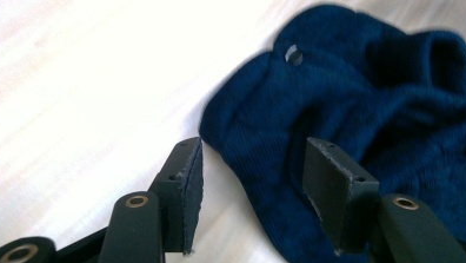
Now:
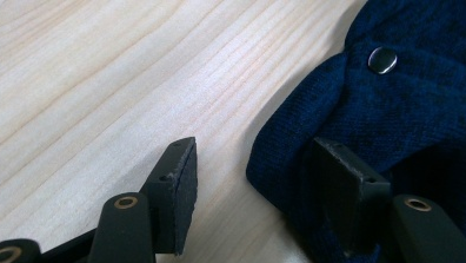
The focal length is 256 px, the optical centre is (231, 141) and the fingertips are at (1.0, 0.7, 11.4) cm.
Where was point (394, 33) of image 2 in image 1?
[303, 38]
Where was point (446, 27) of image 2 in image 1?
[335, 37]
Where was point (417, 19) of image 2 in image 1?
[317, 30]
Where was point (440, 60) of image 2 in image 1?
[330, 57]
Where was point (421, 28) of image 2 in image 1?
[320, 36]
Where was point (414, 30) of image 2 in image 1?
[316, 37]
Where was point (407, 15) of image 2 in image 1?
[311, 28]
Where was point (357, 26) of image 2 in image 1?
[282, 34]
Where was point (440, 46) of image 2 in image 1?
[330, 48]
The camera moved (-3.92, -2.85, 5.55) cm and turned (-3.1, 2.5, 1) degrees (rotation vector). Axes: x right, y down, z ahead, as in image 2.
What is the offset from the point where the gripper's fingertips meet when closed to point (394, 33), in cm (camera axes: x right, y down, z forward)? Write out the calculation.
Same point in image 1: (303, 38)
Lens distortion: small
With the camera's turn undone = (303, 38) rotated by (3.1, -2.5, -1) degrees = (291, 22)
Disparity in x = 291 - 394 = -103 px
Pixels from centre = 291 - 231 = 60 px
Depth = (focal length · move right - pixels from centre · move ahead) / disparity = (256 · (-3.92) - 60 · 5.55) / (-103) = (-1003.52 - 333) / (-103) = -1336.52 / (-103) = 13.0 cm
Right of the camera = (x - centre x) · depth / focal length = (394 - 231) · 13.0 / 256 = 8.3 cm
Down from the camera = (y - centre y) · depth / focal length = (33 - 141) · 13.0 / 256 = -5.5 cm
From the fingertips = (right, down, depth) - fingertips = (8.3, -5.5, 13.0) - (1.0, 0.7, 11.4) = (7.3, -6.2, 1.6) cm
Would closing now pinch that exact spot? no
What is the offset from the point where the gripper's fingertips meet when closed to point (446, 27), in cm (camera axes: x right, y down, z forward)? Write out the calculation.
Same point in image 1: (335, 37)
Lens distortion: small
With the camera's turn undone = (335, 37) rotated by (3.1, -2.5, -1) degrees = (323, 21)
Disparity in x = 323 - 446 = -123 px
Pixels from centre = 323 - 231 = 92 px
Depth = (focal length · move right - pixels from centre · move ahead) / disparity = (256 · (-3.92) - 92 · 5.55) / (-123) = (-1003.52 - 510.6) / (-123) = -1514.12 / (-123) = 12.3 cm
Right of the camera = (x - centre x) · depth / focal length = (446 - 231) · 12.3 / 256 = 10.3 cm
Down from the camera = (y - centre y) · depth / focal length = (27 - 141) · 12.3 / 256 = -5.5 cm
From the fingertips = (right, down, depth) - fingertips = (10.3, -5.5, 12.3) - (1.0, 0.7, 11.4) = (9.3, -6.2, 0.9) cm
Would closing now pinch that exact spot? no
